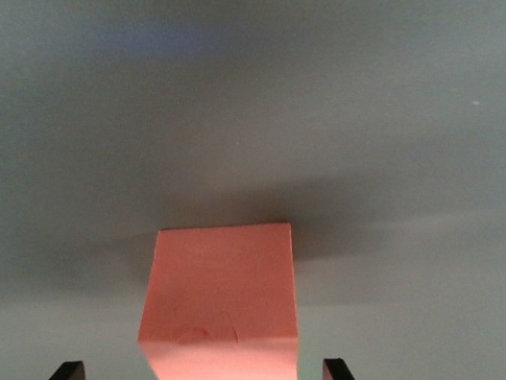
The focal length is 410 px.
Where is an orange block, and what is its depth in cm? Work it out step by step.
Position in the image: (219, 339)
Endpoints: (143, 314), (295, 312)
Size in pixels = √((295 - 143)² + (314 - 312)²) = 152 px
Actual size ≈ 6.2 cm
Depth = focal length × actual size / size in pixels = 410 × 6.2 / 152 = 16.7 cm
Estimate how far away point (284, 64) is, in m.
0.139
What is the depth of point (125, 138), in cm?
16.3
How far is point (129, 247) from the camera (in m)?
0.211
